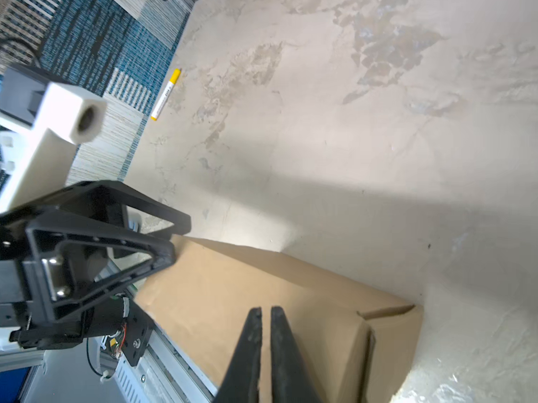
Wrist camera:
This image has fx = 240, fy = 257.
<question>Left or right of the gripper: the box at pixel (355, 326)?</question>
<answer>right</answer>
